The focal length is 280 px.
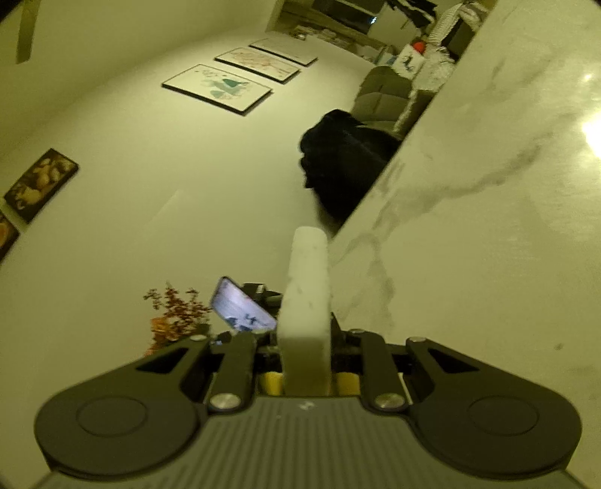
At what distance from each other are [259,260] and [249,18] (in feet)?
10.71

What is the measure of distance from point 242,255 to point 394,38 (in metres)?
3.80

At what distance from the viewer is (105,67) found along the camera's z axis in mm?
1248

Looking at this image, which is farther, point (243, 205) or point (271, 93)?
point (271, 93)

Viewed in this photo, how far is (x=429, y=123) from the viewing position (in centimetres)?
38.6

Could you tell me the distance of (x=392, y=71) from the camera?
8.015 feet

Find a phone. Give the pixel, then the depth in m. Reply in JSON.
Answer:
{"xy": [242, 310], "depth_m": 0.490}

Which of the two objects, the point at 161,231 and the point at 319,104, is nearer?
the point at 161,231

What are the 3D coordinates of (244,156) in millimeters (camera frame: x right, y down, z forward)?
(-352, -509, 1422)

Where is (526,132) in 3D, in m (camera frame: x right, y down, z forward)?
(0.168, -0.092, 0.153)

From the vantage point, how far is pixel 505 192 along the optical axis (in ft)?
0.54

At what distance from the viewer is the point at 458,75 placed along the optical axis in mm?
333

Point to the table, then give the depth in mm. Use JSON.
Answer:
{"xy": [488, 226], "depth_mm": 172}

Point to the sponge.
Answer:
(306, 293)

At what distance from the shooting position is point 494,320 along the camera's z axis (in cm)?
13.3

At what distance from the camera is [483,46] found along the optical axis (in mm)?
266

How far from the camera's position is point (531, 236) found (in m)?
0.13

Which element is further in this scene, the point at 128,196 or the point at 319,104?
the point at 319,104

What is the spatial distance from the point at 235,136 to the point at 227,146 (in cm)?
10.6

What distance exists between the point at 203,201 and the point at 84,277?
2.079ft
